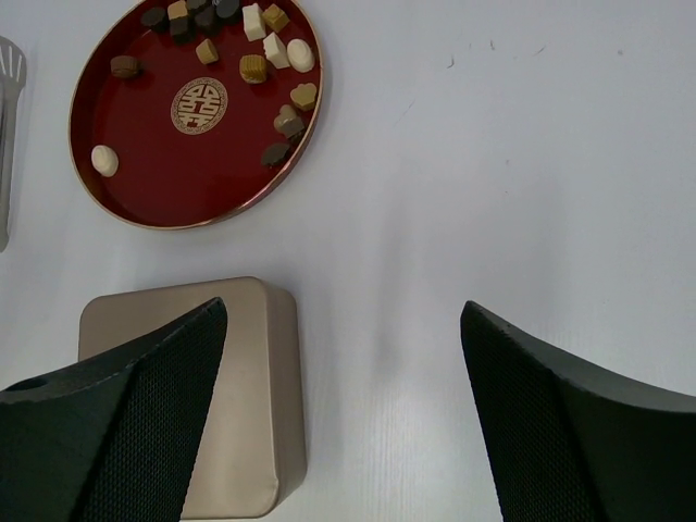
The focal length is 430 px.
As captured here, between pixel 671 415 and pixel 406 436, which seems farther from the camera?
pixel 406 436

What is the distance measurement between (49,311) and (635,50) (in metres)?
0.645

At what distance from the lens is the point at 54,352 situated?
1.474 ft

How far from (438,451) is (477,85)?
1.105ft

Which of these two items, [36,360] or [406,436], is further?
[36,360]

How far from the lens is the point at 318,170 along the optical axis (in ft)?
1.401

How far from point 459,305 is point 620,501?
30.8 cm

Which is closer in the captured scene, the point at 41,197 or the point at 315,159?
the point at 315,159

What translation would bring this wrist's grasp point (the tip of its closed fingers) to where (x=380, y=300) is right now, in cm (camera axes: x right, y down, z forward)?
(3.0, 1.8, 23.7)

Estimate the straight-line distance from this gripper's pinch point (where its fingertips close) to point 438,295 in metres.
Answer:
0.241

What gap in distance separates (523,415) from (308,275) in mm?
320

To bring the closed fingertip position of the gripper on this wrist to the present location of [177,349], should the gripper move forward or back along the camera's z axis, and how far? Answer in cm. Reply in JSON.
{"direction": "back", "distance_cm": 4.1}

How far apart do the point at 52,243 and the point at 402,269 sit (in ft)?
1.309

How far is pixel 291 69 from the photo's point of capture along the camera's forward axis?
1.485ft

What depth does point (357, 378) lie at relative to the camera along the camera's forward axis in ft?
1.232

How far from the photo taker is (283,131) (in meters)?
0.424

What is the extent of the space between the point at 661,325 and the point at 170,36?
1.915 feet

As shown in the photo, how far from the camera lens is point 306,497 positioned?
36.4cm

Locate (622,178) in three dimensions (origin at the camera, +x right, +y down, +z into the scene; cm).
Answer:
(23.5, -7.0, 36.3)

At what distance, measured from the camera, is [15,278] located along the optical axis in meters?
0.481

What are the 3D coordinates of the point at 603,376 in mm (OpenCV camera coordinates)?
(51, 23, 84)

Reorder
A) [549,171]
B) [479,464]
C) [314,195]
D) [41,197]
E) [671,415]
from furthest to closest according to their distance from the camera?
[41,197] > [314,195] > [549,171] > [479,464] > [671,415]

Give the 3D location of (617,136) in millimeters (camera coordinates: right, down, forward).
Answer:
(236, -109, 372)

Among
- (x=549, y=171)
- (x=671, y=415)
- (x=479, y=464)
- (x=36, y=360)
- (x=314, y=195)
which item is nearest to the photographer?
(x=671, y=415)

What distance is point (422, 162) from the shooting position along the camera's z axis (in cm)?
40.5

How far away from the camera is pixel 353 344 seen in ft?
1.256

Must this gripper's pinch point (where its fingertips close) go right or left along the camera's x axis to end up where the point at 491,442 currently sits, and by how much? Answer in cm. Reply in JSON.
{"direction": "right", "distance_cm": 4.3}
